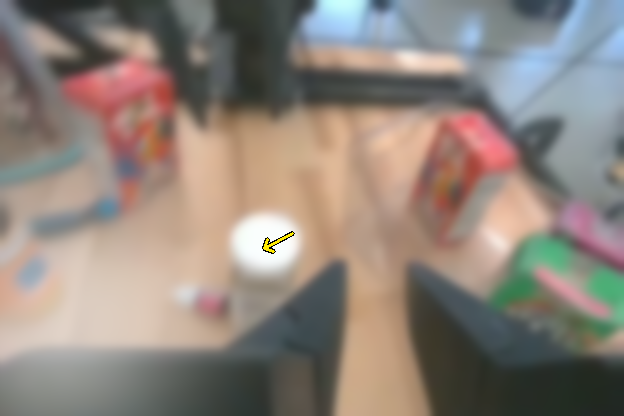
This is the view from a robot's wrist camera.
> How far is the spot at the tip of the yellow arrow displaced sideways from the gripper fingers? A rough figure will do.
6 cm left
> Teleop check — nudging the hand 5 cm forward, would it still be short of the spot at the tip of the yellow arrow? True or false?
true
